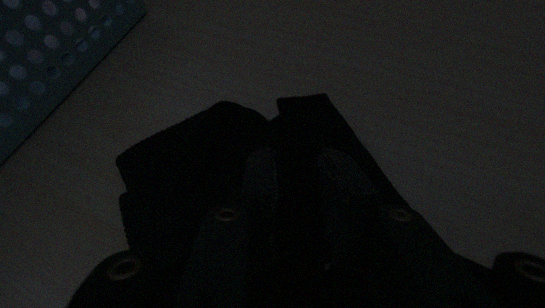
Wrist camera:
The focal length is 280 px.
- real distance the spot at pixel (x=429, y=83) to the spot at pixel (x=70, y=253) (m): 0.26
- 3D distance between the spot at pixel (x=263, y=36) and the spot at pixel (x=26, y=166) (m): 0.20
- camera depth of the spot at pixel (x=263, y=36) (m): 0.23
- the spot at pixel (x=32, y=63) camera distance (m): 0.19
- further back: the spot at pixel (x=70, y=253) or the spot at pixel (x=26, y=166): spot at pixel (x=26, y=166)
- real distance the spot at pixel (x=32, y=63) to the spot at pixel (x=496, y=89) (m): 0.32
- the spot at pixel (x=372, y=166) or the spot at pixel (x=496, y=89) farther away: spot at pixel (x=496, y=89)
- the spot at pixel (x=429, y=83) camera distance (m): 0.20
